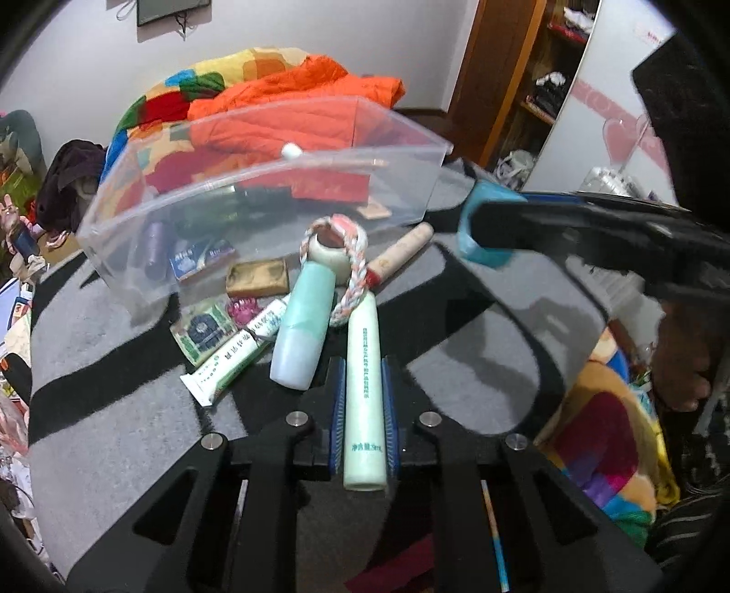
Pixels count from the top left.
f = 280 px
How far is pixel [446, 187] from where the picture was taken?
about 0.282 m
In this picture, how far from the camera is pixel [567, 144]?
about 0.877 m
Is pixel [142, 192] or is pixel [409, 101] the farther one from the camera?
pixel [409, 101]
Looking at this photo, what's the depth of pixel [428, 318]?
about 0.171 m
Tell me the distance from the viewpoint to pixel [332, 127].
about 0.276 m
Camera distance of pixel [588, 208]?
about 0.067 m
